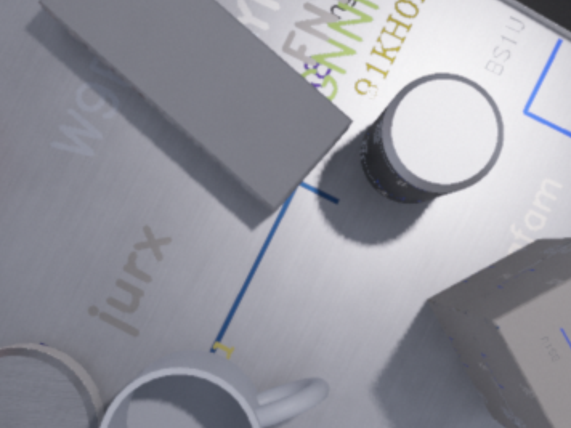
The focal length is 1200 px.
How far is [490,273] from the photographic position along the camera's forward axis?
61.6 cm

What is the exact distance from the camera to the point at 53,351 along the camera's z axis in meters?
0.634

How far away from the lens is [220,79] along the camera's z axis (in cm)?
60.1

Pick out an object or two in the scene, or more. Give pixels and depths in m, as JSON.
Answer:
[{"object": "block", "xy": [196, 63], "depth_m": 0.601}]

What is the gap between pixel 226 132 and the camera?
0.600m

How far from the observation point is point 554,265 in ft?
1.709

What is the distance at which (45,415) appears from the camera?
0.616 m
